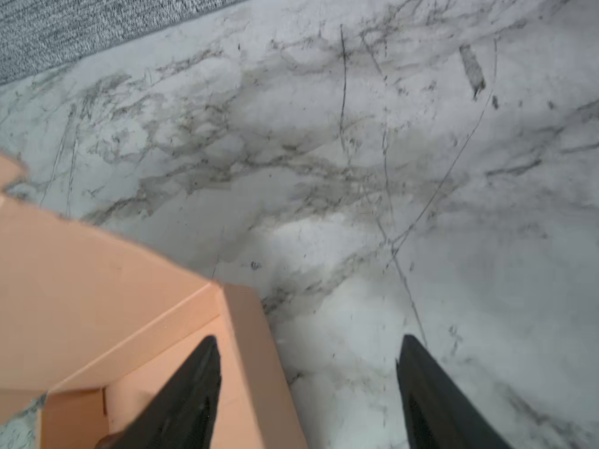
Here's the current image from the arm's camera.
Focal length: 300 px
forward gap from the fingertips along the gripper's axis to the cardboard at x=36, y=305 = 3.5 cm
the cardboard at x=36, y=305 side-to-side offset from the fingertips = left by 12.6 cm
